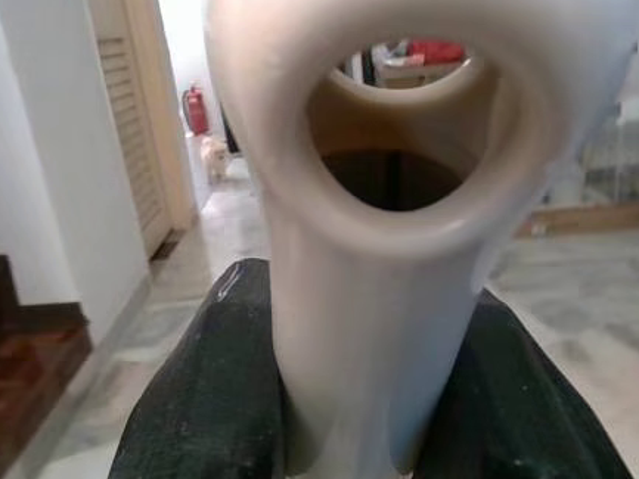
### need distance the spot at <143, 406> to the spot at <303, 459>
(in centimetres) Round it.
around 2 cm

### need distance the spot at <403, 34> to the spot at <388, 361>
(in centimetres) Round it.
around 3 cm

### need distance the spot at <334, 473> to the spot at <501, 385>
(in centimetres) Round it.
around 3 cm

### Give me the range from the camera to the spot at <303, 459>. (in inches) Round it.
around 3 in

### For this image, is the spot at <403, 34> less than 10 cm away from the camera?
yes

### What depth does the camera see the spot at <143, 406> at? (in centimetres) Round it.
around 7 cm

